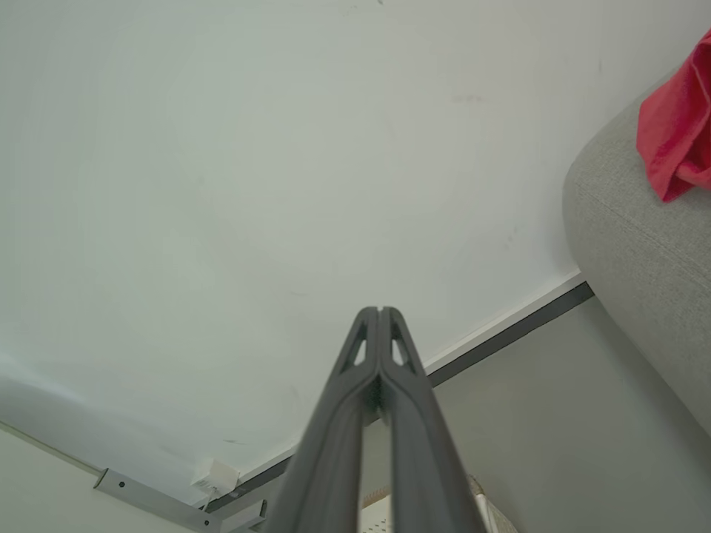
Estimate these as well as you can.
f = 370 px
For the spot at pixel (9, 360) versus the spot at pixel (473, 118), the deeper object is the spot at pixel (9, 360).
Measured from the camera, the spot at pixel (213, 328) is 73.8 cm away.
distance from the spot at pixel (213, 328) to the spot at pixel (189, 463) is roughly 52.3 cm
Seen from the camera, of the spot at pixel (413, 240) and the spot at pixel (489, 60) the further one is the spot at pixel (413, 240).
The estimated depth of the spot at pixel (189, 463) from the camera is 98.9 cm.
